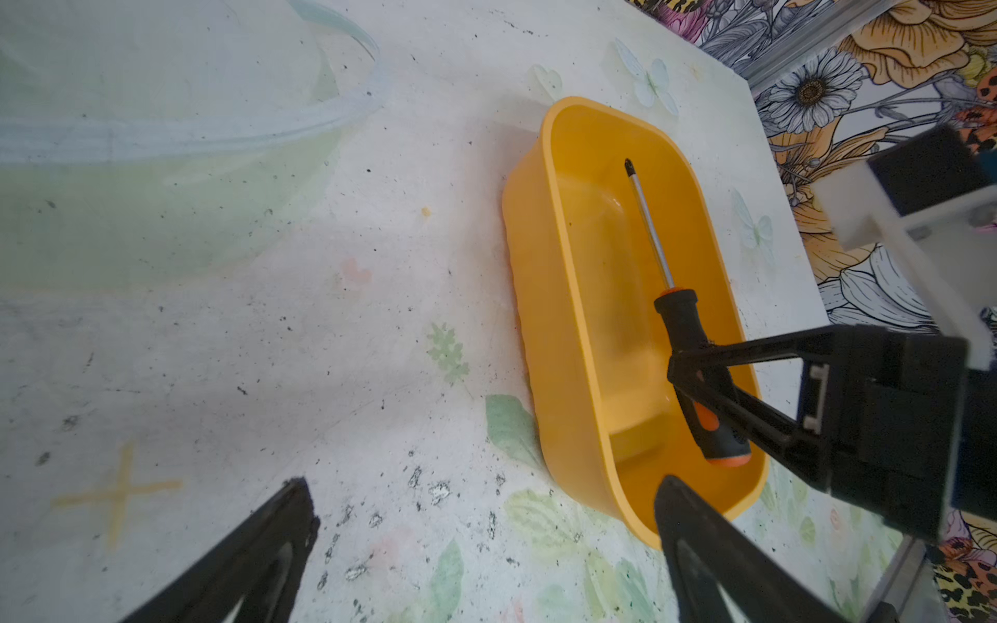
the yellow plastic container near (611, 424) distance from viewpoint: 0.27 meters
